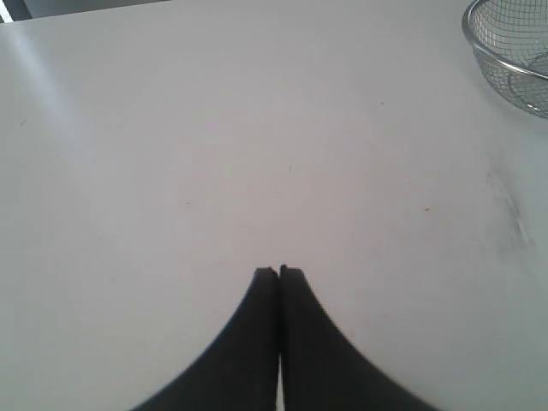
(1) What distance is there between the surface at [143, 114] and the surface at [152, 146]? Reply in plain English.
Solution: Around 0.059 m.
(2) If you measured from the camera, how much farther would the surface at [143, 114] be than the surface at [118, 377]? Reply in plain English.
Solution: 0.193 m.
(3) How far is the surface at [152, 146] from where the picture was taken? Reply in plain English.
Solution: Roughly 0.384 m.
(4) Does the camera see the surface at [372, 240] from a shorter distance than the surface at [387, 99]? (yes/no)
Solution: yes
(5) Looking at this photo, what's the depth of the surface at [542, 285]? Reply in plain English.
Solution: Maybe 0.251 m.
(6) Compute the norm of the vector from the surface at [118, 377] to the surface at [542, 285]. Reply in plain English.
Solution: About 0.248 m.
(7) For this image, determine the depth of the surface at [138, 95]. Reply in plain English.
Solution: 0.452 m or so.
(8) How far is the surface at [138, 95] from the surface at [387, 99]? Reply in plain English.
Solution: Just about 0.258 m.
